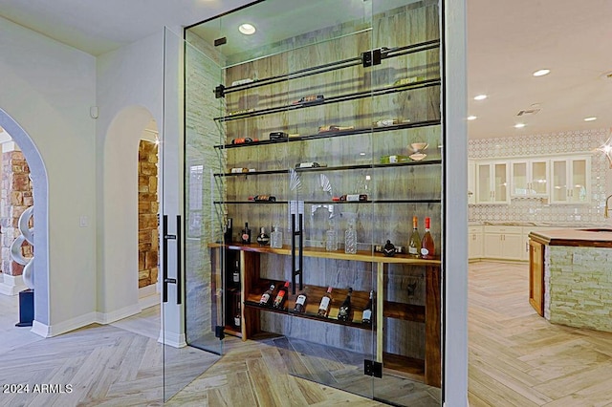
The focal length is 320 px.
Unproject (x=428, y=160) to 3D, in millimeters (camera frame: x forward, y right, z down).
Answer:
(2457, 949, -336)

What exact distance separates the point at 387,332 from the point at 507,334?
5.49 feet

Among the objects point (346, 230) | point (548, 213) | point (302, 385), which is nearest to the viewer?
point (302, 385)

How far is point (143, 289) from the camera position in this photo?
180 inches

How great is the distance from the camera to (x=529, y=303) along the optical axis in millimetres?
4320

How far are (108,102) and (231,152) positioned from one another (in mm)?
1597

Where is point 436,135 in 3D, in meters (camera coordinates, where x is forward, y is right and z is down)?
(2.47, 1.01, -0.53)

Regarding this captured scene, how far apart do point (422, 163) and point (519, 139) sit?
6412 millimetres

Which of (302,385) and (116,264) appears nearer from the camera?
(302,385)

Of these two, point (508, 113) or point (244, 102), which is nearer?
point (244, 102)

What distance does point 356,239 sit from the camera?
112 inches

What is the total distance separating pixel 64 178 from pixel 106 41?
1.54m

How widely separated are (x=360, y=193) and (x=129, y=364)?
2.49 m

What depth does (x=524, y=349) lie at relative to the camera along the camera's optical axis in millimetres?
3023

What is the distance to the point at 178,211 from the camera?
9.83 ft

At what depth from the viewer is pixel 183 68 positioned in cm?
310

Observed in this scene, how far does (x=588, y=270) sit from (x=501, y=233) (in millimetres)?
3841

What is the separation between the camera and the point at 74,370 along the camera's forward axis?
2.62 m

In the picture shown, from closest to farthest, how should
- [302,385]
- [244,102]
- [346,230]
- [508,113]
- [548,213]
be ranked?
[302,385] → [346,230] → [244,102] → [508,113] → [548,213]

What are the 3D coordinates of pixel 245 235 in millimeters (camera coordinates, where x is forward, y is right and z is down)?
(3289, -628, 331)

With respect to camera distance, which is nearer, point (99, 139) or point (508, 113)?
point (99, 139)

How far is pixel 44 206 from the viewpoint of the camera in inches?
131

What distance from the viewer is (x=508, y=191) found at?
24.0 feet
